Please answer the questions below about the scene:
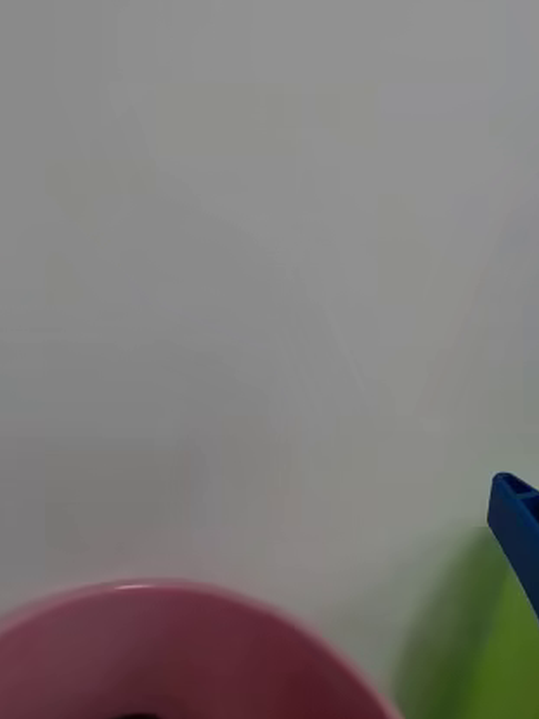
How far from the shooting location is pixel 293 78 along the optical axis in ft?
0.713

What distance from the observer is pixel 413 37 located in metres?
0.230

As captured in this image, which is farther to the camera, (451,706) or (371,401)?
(451,706)

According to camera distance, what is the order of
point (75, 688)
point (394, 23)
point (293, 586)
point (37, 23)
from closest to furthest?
1. point (37, 23)
2. point (394, 23)
3. point (75, 688)
4. point (293, 586)

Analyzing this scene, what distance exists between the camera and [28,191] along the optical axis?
0.198 meters

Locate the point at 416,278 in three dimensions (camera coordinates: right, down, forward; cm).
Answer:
(6.0, -3.4, 28.0)

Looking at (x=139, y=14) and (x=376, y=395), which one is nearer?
(x=139, y=14)

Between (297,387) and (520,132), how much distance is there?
13.6cm

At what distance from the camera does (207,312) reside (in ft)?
0.793

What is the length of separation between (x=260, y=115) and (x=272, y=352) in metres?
0.090

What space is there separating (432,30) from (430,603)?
11.44 inches

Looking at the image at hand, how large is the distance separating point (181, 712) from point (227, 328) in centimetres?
16.1

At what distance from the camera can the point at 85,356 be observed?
227mm

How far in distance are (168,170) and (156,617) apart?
175mm

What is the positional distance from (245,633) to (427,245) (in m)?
0.171

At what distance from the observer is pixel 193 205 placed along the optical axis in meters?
0.221

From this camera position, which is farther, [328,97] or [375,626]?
[375,626]

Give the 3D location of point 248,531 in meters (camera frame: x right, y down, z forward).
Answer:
(-0.009, 0.074, 0.301)

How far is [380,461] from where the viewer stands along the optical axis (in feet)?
1.053

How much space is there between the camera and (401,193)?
0.257 meters

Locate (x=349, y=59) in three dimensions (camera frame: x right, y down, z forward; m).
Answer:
(0.027, -0.101, 0.223)

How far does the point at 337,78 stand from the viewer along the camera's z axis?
224 millimetres

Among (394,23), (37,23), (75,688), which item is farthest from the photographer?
(75,688)
